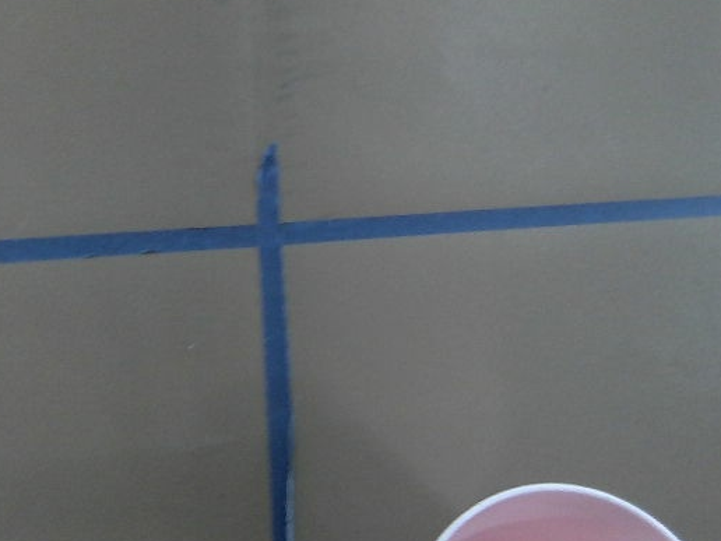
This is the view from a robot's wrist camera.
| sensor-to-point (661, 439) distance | 10.4 inches. |
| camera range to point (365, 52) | 12.1 inches. |
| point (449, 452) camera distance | 9.9 inches. |
